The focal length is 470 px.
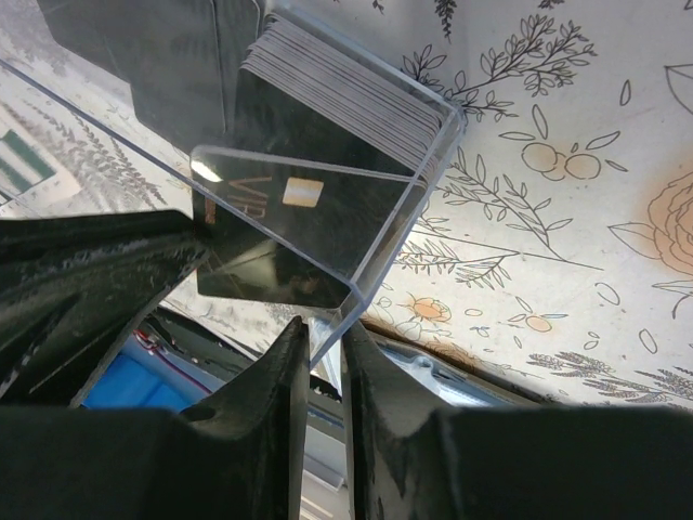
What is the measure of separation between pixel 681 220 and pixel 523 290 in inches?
2.27

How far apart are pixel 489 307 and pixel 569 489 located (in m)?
0.160

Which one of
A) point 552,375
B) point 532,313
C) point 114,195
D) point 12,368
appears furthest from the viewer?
point 114,195

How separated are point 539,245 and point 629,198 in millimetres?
31

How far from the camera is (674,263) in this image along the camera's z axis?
0.421ft

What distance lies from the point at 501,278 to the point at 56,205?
1.177 ft

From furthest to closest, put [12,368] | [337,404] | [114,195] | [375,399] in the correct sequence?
[337,404] > [114,195] > [12,368] > [375,399]

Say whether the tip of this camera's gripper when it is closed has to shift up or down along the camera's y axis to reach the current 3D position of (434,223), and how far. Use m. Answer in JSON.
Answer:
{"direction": "up", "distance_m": 0.033}

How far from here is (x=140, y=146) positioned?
0.225 m

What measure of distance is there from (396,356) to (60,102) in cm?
21.7

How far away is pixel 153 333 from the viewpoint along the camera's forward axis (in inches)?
21.00

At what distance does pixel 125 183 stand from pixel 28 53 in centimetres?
8.1

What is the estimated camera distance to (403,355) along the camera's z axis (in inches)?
9.62

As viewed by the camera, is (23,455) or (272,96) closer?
(23,455)

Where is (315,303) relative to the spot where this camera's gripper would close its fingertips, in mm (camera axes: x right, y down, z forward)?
(-4, -5, 12)

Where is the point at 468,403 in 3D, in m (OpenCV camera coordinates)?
(0.059, 0.069, 0.227)

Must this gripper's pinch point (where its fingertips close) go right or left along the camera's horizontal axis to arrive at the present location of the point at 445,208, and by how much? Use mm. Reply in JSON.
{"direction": "right", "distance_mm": 39}

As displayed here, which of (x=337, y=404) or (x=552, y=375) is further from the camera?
(x=337, y=404)

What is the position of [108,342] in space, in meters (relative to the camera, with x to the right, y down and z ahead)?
(-0.067, 0.023, 0.129)

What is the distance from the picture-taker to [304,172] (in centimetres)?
12.6

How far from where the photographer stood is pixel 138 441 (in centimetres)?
3.2

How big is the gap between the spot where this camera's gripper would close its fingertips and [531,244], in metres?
0.069

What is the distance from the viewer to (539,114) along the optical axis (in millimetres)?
115

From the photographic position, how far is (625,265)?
5.40 inches

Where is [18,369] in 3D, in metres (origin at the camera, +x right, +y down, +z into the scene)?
(-0.080, 0.027, 0.110)

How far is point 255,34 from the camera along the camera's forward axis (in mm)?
137

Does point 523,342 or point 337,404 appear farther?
point 337,404
